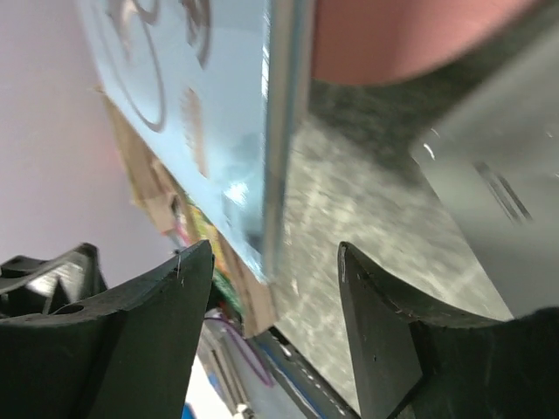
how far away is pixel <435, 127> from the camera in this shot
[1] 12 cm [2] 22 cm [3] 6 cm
1
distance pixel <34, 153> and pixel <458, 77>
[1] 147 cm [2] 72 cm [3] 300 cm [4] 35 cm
2
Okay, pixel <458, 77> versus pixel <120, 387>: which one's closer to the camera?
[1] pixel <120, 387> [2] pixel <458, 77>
1
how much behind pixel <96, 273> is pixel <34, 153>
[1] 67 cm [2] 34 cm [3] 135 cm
2
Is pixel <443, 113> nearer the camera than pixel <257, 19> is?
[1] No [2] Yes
1
